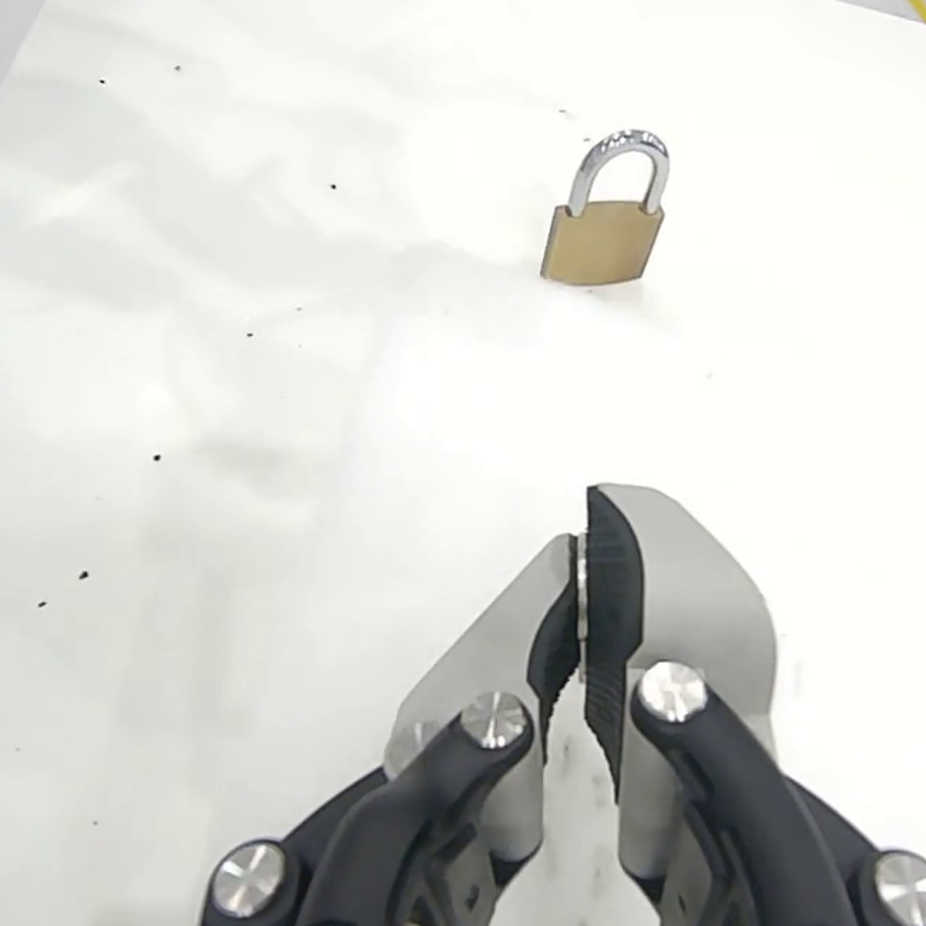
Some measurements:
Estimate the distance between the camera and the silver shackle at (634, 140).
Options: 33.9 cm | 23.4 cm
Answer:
23.4 cm
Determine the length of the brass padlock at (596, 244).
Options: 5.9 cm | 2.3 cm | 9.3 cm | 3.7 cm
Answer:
5.9 cm
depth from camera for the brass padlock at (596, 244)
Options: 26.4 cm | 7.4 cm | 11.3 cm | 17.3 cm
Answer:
26.4 cm
